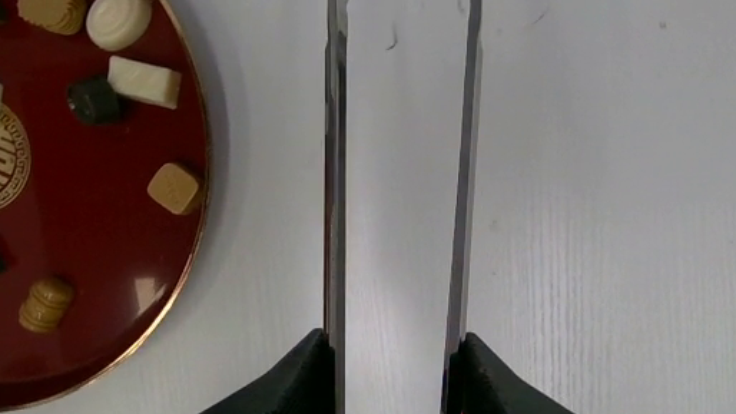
If a grasp were aimed at the exact centre of this view, on which side of the red plate @ <68, 211> would the gripper close, right or left?
right
Should a centred tool travel towards or away from the right side of the frame to grab the red plate @ <68, 211>?
away from
Mirror this picture across its horizontal midline: is the tan barrel chocolate @ <43, 311> now right or left of centre?
left
